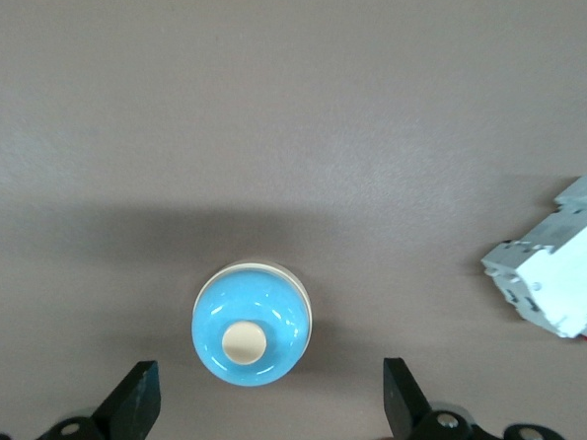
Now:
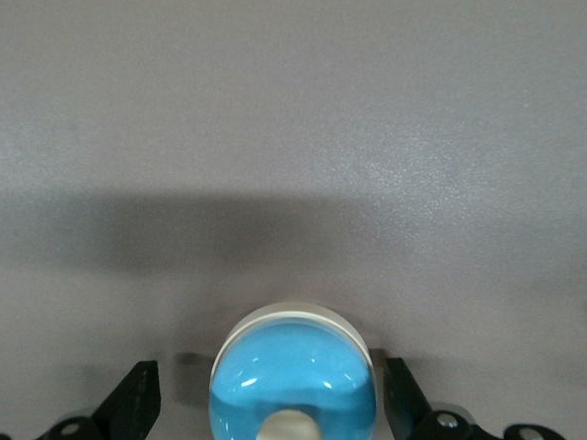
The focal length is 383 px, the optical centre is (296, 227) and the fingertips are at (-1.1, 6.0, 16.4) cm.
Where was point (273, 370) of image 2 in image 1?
[236, 299]
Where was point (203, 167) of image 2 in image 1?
[193, 177]
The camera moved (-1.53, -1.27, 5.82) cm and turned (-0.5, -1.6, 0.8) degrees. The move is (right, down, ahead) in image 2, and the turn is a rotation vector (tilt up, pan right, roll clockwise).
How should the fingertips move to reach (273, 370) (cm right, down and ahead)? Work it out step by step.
Same point in image 1: (236, 299)
Lens distortion: small
Corrected for the turn = (236, 299) rotated by (0.5, 1.6, -0.8) degrees = (248, 296)
Disparity in y = 296 - 370 = -74 px
Pixels from centre = 296 - 227 = 69 px
Depth = (focal length · move down - pixels from centre · move ahead) / disparity = (383 · (-1.27) - 69 · 5.82) / (-74) = (-486.41 - 401.58) / (-74) = -887.99 / (-74) = 12.0 cm
Right of the camera = (x - centre x) · depth / focal length = (273 - 296) · 12.0 / 383 = -0.7 cm
Down from the camera = (y - centre y) · depth / focal length = (370 - 227) · 12.0 / 383 = 4.5 cm
From the fingertips = (right, down, depth) - fingertips = (-0.7, 4.5, 12.0) - (-1.1, 6.0, 16.4) = (0.4, -1.5, -4.4) cm
Between the fingers? no
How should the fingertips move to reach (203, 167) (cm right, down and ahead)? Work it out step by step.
Same point in image 1: (193, 177)
Lens distortion: small
Corrected for the turn = (193, 177) rotated by (0.5, 1.6, -0.8) degrees = (204, 175)
Disparity in y = 175 - 167 = 8 px, too small to triangulate
Depth ≈ 14.7 cm
Right of the camera = (x - centre x) · depth / focal length = (203 - 296) · 14.7 / 383 = -3.6 cm
Down from the camera = (y - centre y) · depth / focal length = (167 - 227) · 14.7 / 383 = -2.3 cm
From the fingertips = (right, down, depth) - fingertips = (-3.6, -2.3, 14.7) - (-1.1, 6.0, 16.4) = (-2.5, -8.3, -1.7) cm
Between the fingers? no
